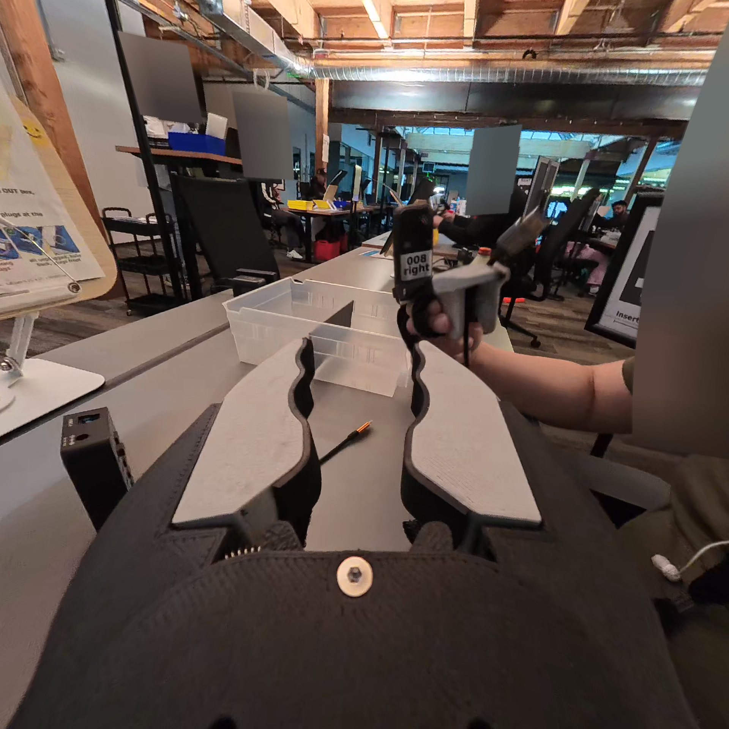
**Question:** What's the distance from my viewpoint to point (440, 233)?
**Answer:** Approx. 218 cm.

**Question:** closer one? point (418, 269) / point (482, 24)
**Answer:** Point (418, 269).

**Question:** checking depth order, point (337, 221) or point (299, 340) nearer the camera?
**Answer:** Point (299, 340).

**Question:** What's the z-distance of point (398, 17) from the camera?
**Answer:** Approx. 458 cm.

